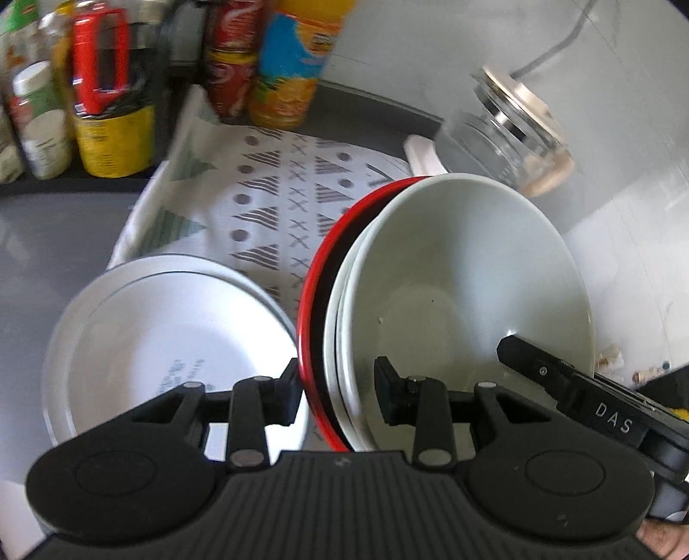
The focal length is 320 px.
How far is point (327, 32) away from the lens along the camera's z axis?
10.69 inches

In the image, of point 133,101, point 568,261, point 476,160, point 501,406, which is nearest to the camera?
point 501,406

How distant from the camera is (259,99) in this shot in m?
0.35

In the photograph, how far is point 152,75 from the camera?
19.4 centimetres

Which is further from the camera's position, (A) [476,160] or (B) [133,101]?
(A) [476,160]

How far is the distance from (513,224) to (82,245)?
0.36 m

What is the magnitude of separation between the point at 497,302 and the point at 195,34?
465 millimetres

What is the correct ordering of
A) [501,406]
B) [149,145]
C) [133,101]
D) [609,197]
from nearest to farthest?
[501,406]
[133,101]
[149,145]
[609,197]

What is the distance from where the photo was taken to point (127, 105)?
0.20 metres

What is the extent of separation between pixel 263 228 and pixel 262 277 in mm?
58

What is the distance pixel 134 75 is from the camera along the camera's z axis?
186mm

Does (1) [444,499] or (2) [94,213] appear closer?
(1) [444,499]

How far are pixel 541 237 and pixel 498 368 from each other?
0.09 meters

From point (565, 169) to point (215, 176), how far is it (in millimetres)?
500

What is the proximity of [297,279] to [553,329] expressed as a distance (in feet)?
0.76

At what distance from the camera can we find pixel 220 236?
0.30 metres

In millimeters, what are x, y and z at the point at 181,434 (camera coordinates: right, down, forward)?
(-38, 34, 64)

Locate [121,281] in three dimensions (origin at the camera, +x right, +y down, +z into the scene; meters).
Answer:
(-0.178, -0.006, 0.216)

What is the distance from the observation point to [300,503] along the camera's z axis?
0.05 metres

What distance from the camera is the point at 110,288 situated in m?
0.21

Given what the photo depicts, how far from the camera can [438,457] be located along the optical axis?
60 millimetres

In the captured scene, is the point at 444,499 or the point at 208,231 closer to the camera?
the point at 444,499

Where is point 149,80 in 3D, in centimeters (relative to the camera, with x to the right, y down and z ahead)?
(-16.6, -18.0, 19.5)
